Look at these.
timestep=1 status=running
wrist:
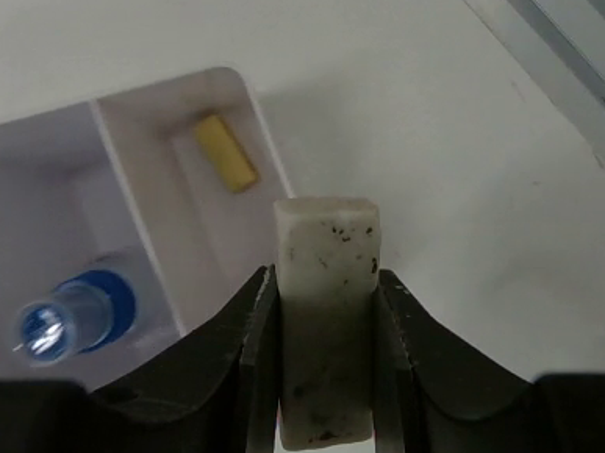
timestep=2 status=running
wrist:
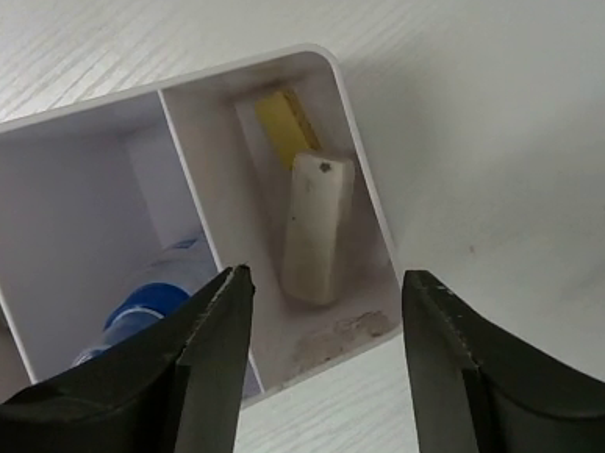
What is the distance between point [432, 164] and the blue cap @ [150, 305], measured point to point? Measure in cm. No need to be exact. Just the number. 14
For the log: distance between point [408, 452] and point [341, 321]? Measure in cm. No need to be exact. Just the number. 10
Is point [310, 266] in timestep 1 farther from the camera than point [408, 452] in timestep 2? no
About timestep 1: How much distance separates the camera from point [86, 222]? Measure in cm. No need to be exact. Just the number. 28
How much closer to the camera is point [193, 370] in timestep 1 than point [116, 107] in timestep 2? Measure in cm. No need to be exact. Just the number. 9
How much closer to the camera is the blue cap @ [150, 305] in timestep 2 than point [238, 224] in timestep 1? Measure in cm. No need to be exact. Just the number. 12
